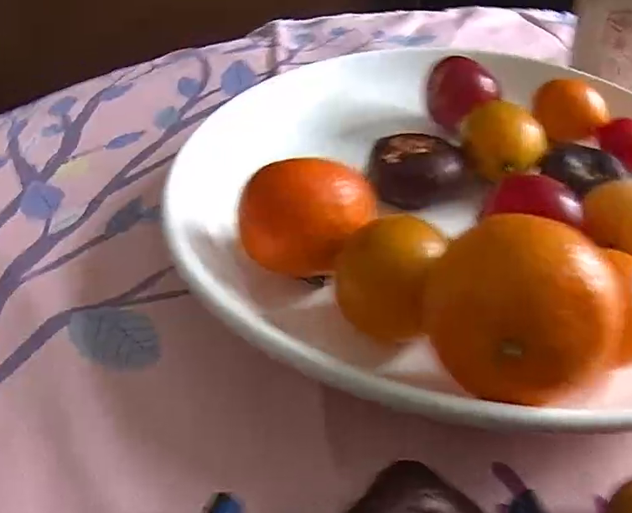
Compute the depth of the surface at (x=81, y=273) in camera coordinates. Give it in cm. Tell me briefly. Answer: The z-distance from the camera to the surface at (x=81, y=273) is 20.7 cm.
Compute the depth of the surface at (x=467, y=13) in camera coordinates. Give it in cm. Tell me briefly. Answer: The z-distance from the camera to the surface at (x=467, y=13) is 45.3 cm.
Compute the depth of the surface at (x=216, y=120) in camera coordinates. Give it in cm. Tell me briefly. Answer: The z-distance from the camera to the surface at (x=216, y=120) is 22.7 cm.
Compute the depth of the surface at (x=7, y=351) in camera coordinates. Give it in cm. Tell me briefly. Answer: The z-distance from the camera to the surface at (x=7, y=351) is 17.8 cm.
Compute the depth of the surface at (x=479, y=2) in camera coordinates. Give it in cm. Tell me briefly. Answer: The z-distance from the camera to the surface at (x=479, y=2) is 91.0 cm.
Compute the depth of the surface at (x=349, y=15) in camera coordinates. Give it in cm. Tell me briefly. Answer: The z-distance from the camera to the surface at (x=349, y=15) is 46.2 cm.
